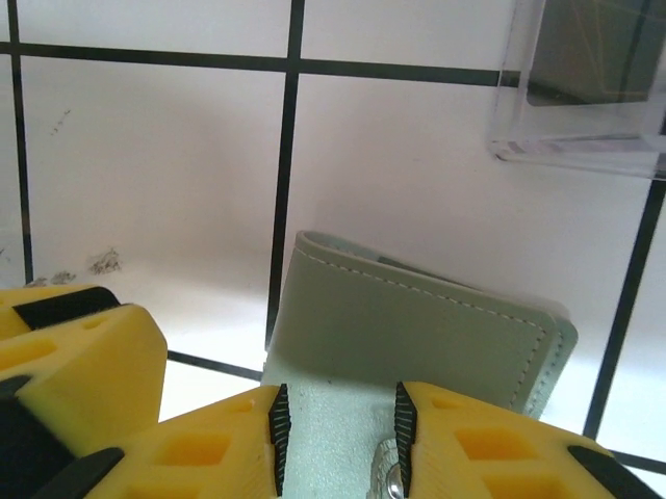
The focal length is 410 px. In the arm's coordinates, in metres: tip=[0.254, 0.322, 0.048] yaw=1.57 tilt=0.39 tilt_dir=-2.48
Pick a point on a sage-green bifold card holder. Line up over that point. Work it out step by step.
Sage-green bifold card holder: pixel (364, 317)
Spot straight below the gripper: (360, 364)
Offset right in the picture ~ 0.001 m
Offset up in the picture ~ 0.013 m
Picture right, in the arm's axes = (cos(yaw), sin(yaw)) = (cos(1.57), sin(1.57)) = (0.001, 1.000)
Picture up, in the arm's axes = (-sin(yaw), cos(yaw)) = (-1.000, 0.001)
Move = offset right * picture right + offset up * picture up = 0.001 * (0.001, 1.000) + 0.013 * (-1.000, 0.001) = (-0.013, 0.001) m
New position = tip + move = (0.254, 0.322) + (-0.013, 0.001) = (0.241, 0.323) m
Length of the move = sqrt((-0.013)**2 + 0.001**2) = 0.013 m
Lined up to begin with (within 0.02 m)? 0.013 < 0.02, so yes
